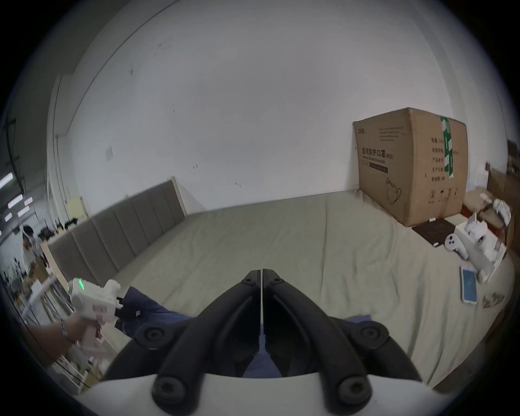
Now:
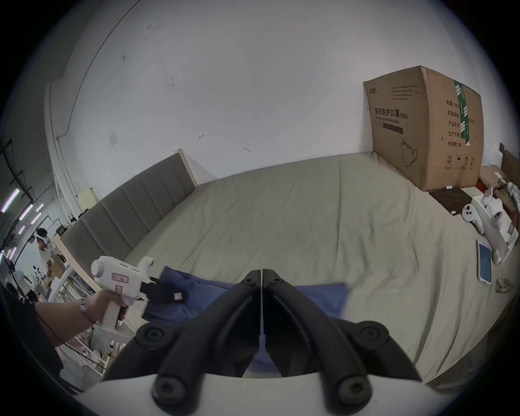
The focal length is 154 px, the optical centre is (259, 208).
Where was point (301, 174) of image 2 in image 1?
[289, 213]
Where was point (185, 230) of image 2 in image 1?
[173, 260]
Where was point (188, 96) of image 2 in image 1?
[187, 125]
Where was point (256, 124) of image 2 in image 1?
[249, 160]
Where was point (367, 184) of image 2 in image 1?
[351, 223]
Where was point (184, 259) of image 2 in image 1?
[171, 291]
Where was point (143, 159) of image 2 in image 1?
[135, 180]
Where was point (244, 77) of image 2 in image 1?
[241, 113]
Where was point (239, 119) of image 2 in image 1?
[233, 154]
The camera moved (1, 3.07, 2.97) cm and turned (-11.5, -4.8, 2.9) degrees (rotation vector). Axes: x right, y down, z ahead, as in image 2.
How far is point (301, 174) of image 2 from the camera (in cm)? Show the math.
In image 1: (289, 213)
Lens distortion: small
Without the rotation = (289, 213) rotated by (11.5, 4.8, -2.9) degrees = (303, 180)
Disparity in y = 180 − 174 = 6 px, too small to triangulate
Depth ≈ 82.5 cm
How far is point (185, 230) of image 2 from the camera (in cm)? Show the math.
In image 1: (173, 260)
Lens distortion: too large to triangulate
Depth ≈ 69.3 cm
